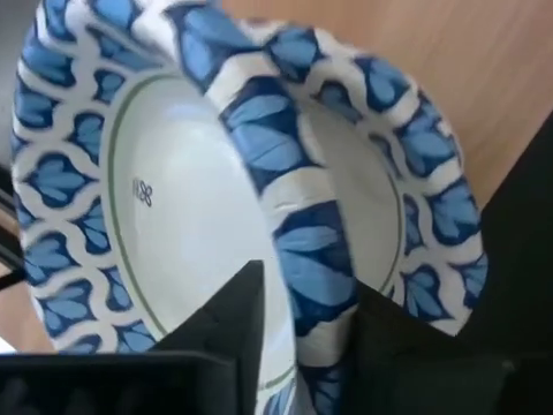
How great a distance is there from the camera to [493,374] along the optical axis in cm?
3.7

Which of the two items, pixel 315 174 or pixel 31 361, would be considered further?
pixel 315 174

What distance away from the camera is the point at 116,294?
0.613 feet

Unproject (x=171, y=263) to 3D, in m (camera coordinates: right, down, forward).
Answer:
(-0.052, 0.028, 0.181)

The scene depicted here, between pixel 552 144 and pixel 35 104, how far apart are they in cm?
25.0

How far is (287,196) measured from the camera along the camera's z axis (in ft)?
0.254

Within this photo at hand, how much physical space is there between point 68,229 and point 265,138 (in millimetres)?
144

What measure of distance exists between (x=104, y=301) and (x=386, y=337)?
163 millimetres

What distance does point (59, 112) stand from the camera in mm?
154

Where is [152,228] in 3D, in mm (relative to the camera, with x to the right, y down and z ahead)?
(-62, 11, 182)

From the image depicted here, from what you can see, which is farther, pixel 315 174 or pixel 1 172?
pixel 1 172

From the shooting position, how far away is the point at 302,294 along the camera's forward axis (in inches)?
2.96

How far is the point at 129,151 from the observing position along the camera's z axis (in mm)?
174

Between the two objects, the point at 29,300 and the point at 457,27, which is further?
the point at 29,300

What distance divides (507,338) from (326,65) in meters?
0.201

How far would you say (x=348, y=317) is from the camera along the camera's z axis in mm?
74

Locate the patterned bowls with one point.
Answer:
(229, 183)

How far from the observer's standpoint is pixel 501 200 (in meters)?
0.213
